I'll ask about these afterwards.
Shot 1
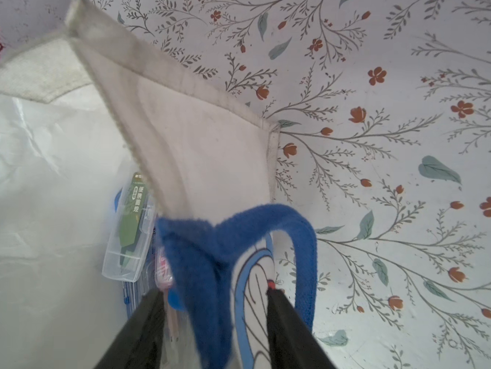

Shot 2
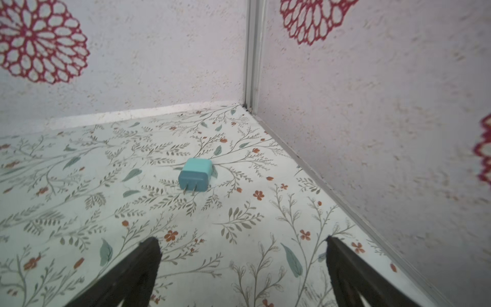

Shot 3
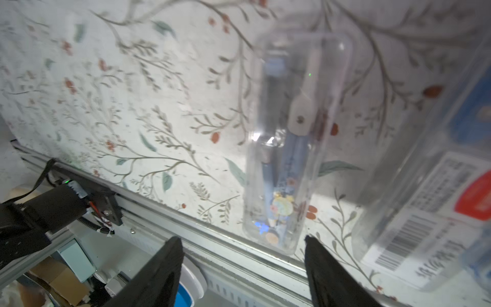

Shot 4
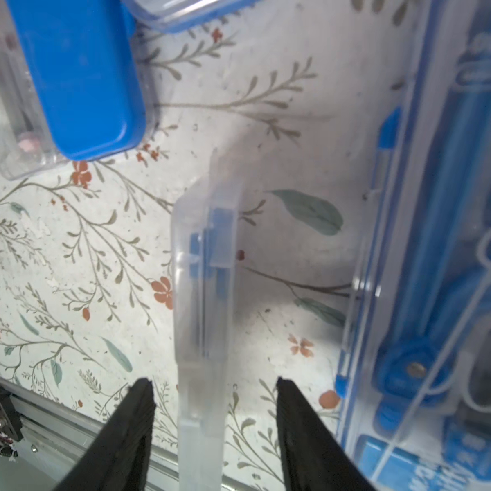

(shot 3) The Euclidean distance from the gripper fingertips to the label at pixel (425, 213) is nine centimetres.
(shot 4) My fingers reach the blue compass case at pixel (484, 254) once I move seven centimetres to the right, five centimetres up and zero centimetres back.
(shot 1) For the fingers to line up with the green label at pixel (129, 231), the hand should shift nine centimetres to the left.
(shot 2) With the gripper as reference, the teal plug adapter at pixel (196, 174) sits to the left.
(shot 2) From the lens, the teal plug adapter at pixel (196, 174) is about twenty-five centimetres away.
